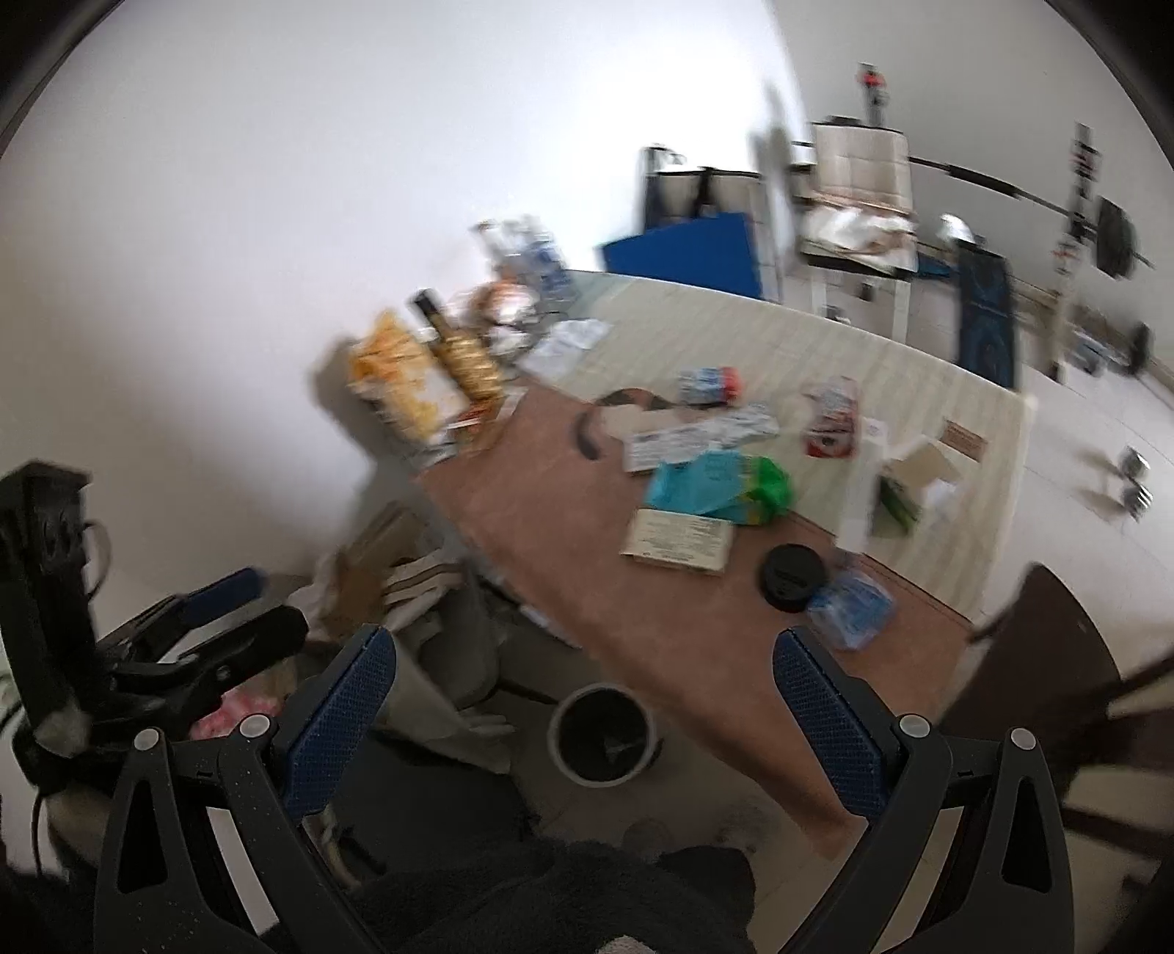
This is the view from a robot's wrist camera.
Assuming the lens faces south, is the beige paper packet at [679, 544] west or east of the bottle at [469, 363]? West
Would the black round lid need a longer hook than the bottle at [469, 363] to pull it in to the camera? No
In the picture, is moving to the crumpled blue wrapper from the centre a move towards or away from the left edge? Away from
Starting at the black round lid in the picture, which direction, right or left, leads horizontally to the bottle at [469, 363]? Left
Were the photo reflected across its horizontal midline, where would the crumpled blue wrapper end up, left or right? Right
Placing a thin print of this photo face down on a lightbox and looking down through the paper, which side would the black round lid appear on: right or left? Left
